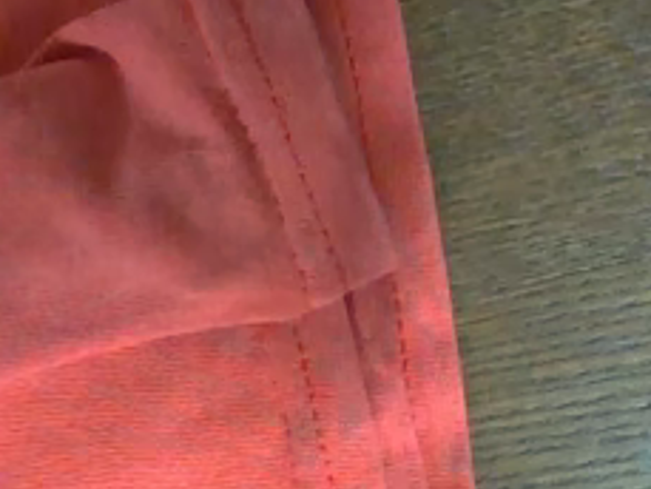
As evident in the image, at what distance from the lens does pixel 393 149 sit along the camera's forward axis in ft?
0.464

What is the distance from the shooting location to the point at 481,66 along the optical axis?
0.145m

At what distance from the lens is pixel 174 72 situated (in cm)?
14.0

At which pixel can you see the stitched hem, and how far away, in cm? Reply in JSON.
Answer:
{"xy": [351, 399], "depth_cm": 14.5}

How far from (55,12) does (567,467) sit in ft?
0.359

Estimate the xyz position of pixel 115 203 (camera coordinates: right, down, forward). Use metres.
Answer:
(-0.032, -0.006, 0.142)

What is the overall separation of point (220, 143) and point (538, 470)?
0.240ft

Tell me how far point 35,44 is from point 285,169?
46 mm

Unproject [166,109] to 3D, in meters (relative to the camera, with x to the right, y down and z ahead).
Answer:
(-0.024, -0.020, 0.141)

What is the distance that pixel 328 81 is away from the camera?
139 mm

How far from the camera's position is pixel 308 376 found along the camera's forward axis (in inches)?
5.74

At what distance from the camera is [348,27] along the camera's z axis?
14.0cm

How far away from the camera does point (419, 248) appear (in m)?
0.144

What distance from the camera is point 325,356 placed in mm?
145
